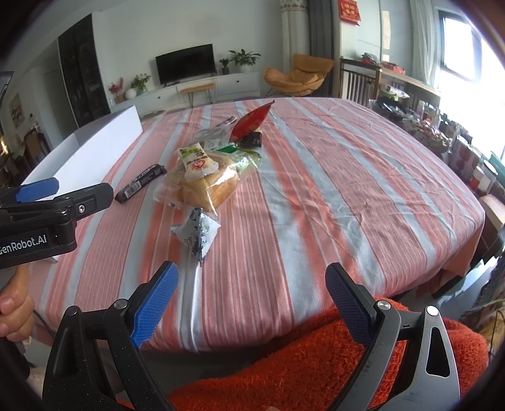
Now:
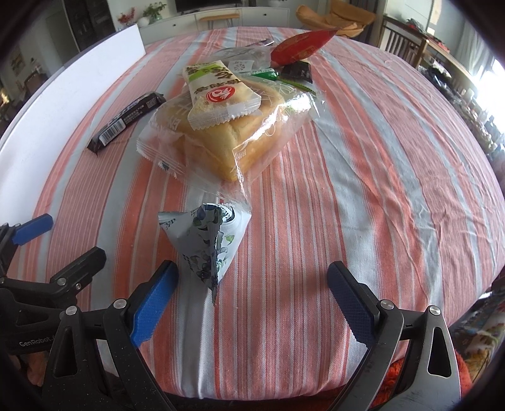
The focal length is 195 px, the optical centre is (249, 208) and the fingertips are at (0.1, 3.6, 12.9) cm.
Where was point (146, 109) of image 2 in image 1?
[154, 176]
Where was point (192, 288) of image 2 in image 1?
[188, 263]
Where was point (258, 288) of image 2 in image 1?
[225, 259]
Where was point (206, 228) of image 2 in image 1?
[195, 219]
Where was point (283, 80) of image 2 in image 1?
[240, 149]
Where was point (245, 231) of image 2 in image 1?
[217, 231]
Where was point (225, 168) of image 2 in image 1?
[205, 202]
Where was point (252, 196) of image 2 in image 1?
[221, 216]
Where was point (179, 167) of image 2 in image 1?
[180, 204]
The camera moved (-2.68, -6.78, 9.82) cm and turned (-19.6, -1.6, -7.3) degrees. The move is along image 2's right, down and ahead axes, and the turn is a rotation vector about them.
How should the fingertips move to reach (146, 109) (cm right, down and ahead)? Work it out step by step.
Match in image 1: (154, 176)
Lens distortion: too large to triangulate
Depth ≈ 18.3 cm
Right of the camera ≈ -12.1 cm
Down from the camera ≈ -11.5 cm
From the fingertips = (right, down, depth) − fingertips = (-12.1, -11.5, 18.3) − (0.1, 3.6, 12.9) = (-12.2, -15.1, 5.4) cm
Between the fingers? no
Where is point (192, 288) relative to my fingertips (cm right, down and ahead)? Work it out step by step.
Match in image 1: (188, 263)
Lens distortion: small
With the camera's turn undone = (188, 263) rotated by (19.6, 1.6, 7.3) degrees = (194, 187)
Shift in y = 187 − 288 = -101 px
Pixels from centre = 187 − 208 = -21 px
Depth = (focal length × move down − pixels from centre × move ahead) ÷ shift = (195 × (-6.78) − (-21) × 9.82) ÷ (-101) = (-1322.1 − (-206.22)) ÷ (-101) = -1115.88 ÷ (-101) = 11.0 cm
Right of the camera ≈ -3.6 cm
Down from the camera ≈ 4.9 cm
From the fingertips = (right, down, depth) − fingertips = (-3.6, 4.9, 11.0) − (0.1, 3.6, 12.9) = (-3.7, 1.3, -1.9) cm
Between the fingers? maybe
